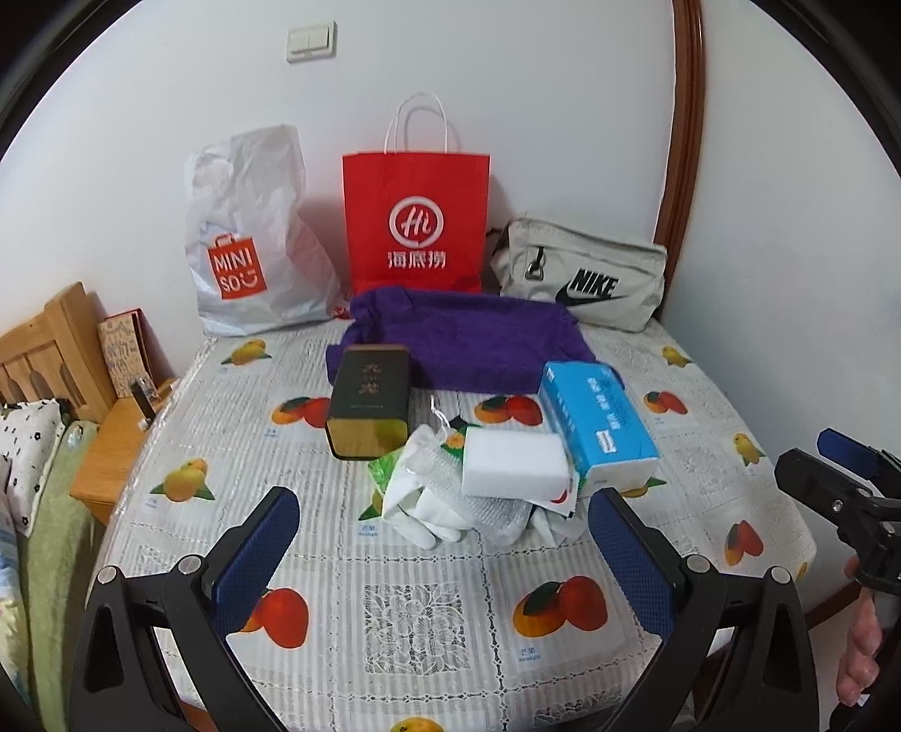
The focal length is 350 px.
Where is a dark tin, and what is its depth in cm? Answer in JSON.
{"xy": [369, 400], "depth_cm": 32.4}
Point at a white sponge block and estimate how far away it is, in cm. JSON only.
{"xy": [514, 465], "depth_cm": 25.4}
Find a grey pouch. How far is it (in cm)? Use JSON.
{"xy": [580, 271], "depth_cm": 54.9}
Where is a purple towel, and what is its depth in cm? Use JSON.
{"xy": [468, 344], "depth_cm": 51.3}
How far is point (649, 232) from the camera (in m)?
0.683
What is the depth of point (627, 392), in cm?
45.1
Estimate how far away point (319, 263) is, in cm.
49.8
